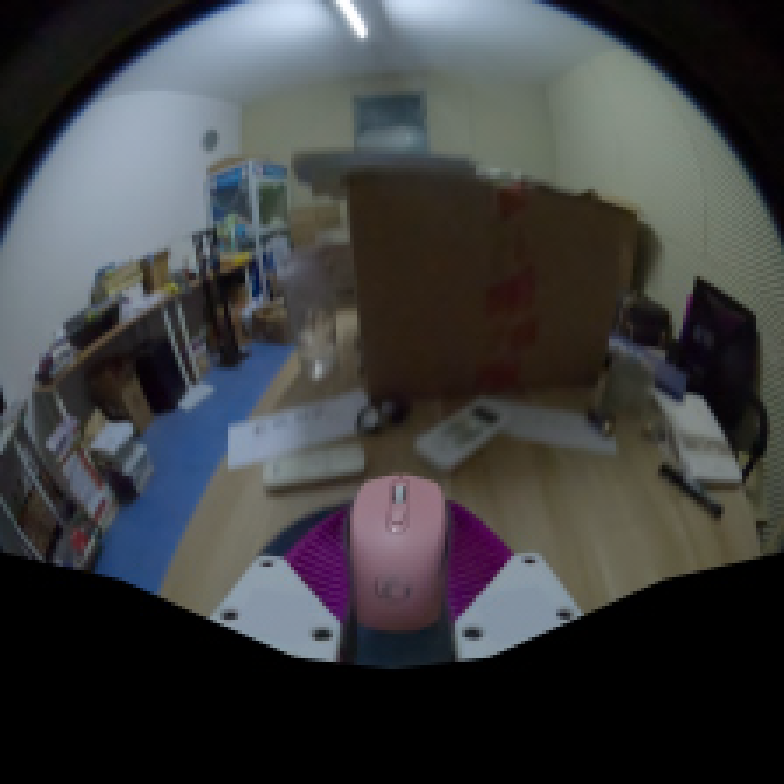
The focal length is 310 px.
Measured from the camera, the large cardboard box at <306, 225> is 289.2 cm away.
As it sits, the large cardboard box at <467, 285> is 30.2 cm tall.
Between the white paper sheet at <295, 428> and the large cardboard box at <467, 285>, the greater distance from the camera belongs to the white paper sheet.
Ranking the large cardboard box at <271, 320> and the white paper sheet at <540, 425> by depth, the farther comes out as the large cardboard box.
